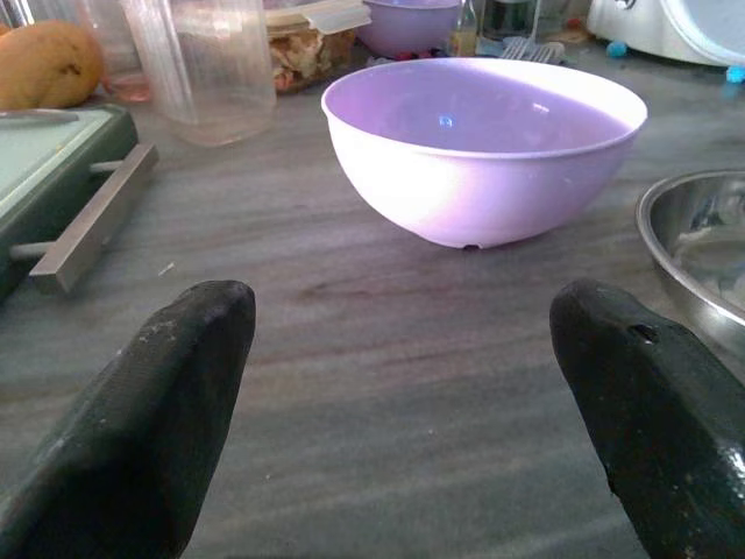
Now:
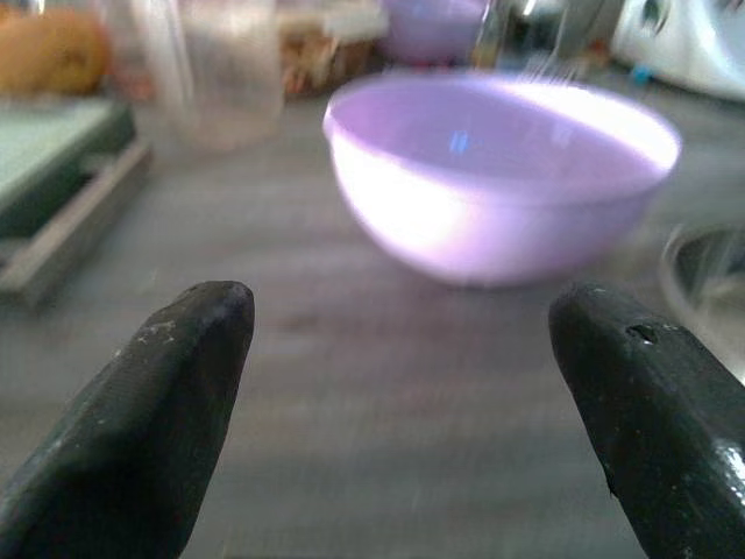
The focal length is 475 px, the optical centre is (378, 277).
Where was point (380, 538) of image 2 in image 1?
[401, 465]
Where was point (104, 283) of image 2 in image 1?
[126, 271]
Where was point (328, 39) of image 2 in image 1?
[314, 32]
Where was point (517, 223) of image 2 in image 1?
[504, 185]
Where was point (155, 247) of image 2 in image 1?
[170, 237]
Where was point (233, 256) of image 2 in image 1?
[243, 240]
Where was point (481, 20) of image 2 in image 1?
[460, 2]
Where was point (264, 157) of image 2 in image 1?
[263, 149]
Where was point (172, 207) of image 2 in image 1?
[181, 200]
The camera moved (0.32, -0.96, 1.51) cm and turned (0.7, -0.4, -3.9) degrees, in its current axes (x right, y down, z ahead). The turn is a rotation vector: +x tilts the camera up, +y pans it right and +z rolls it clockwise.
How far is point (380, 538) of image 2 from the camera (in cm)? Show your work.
In image 1: (401, 465)
Lens distortion: small
With the camera's turn undone = (401, 465) rotated by (-0.7, 0.4, 3.9) degrees = (391, 473)
Shift in y = 473 − 538 = -65 px
Pixels from centre = 473 − 277 = 196 px
Depth = (focal length × move down − pixels from centre × move ahead) ÷ shift = (475 × (-0.96) − 196 × 1.51) ÷ (-65) = (-456 − 295.96) ÷ (-65) = -751.96 ÷ (-65) = 11.6 cm
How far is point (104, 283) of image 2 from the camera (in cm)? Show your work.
In image 1: (126, 271)
Lens distortion: small
With the camera's turn undone = (126, 271) rotated by (-0.7, 0.4, 3.9) degrees = (131, 260)
Shift in x = 131 − 104 = 27 px
Pixels from centre = 131 − 378 = -247 px
Depth = (focal length × move right − pixels from centre × move ahead) ÷ shift = (475 × 0.32 − (-247) × 1.51) ÷ 27 = (152 − (-372.97)) ÷ 27 = 524.97 ÷ 27 = 19.4 cm
